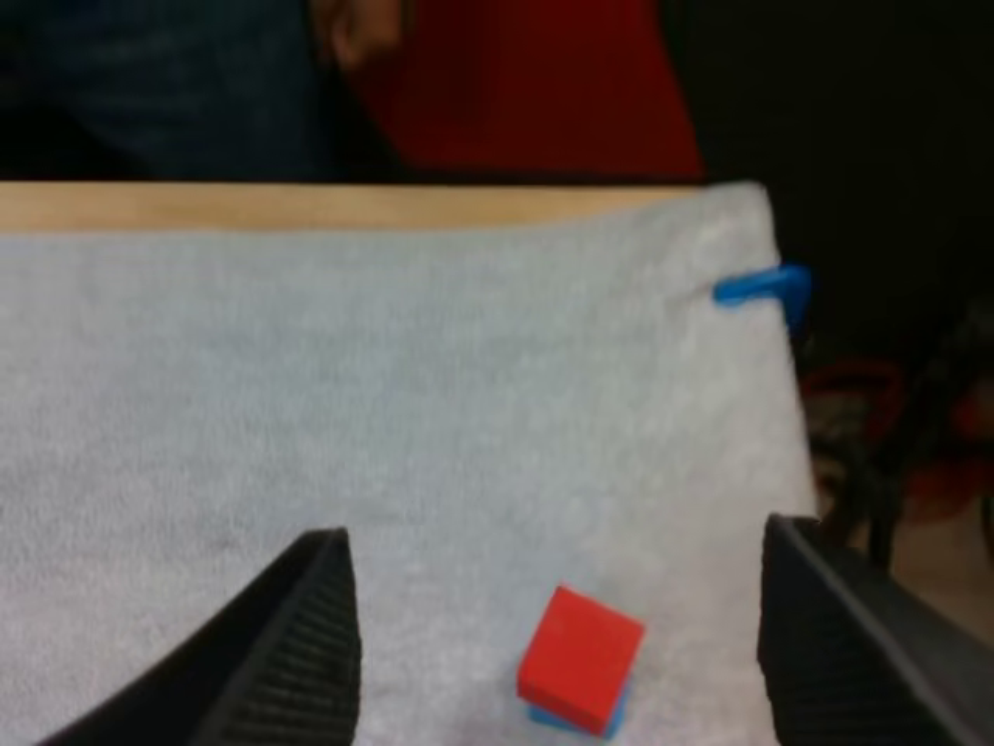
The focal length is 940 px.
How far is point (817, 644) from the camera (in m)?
0.105
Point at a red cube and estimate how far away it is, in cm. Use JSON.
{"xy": [580, 656], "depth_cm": 37.1}
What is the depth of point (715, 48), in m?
0.853
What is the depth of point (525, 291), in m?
0.551
